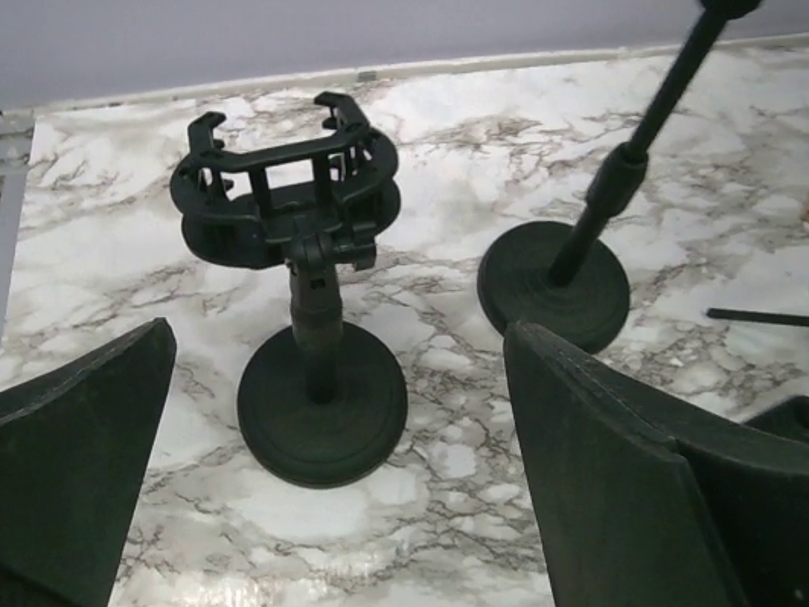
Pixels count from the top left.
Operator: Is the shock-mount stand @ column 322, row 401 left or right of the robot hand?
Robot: Left
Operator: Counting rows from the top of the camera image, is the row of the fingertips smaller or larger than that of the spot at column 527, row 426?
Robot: Smaller
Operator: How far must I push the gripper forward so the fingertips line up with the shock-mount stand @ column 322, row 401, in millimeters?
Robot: Around 91 millimeters
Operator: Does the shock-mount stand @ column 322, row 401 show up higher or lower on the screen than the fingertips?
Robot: Lower
